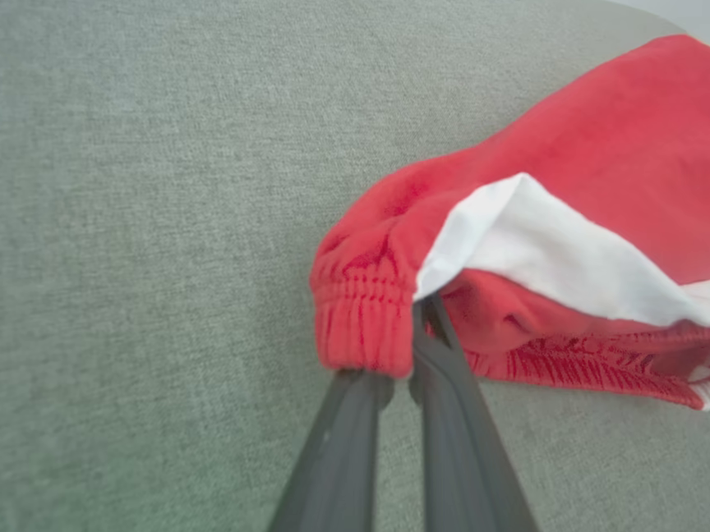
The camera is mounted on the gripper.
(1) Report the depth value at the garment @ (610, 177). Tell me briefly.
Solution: Depth: 0.16 m.
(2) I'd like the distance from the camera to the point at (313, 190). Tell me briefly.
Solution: Approximately 0.16 m.
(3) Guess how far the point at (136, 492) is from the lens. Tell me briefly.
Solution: Approximately 0.10 m.
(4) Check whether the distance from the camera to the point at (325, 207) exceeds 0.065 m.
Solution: Yep.
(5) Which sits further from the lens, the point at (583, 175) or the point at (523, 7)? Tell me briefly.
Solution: The point at (523, 7).
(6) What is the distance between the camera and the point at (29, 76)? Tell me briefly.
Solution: It's about 0.15 m away.
